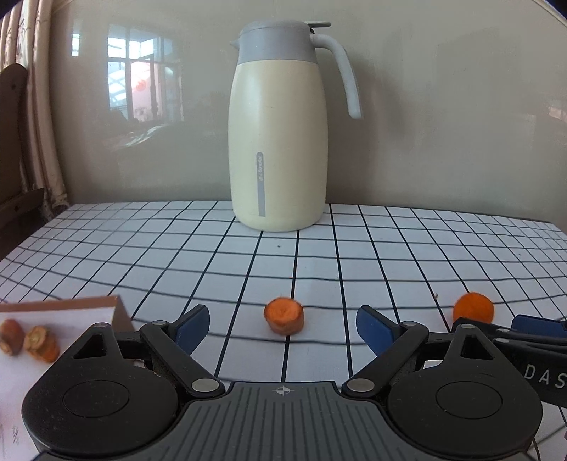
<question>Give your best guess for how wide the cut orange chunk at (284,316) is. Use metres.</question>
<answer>Approximately 0.030 m.</answer>
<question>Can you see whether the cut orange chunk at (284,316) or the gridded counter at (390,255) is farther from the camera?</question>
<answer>The gridded counter is the farther one.</answer>
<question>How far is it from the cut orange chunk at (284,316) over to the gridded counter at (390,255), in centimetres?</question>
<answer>They're about 16.7 cm apart.</answer>
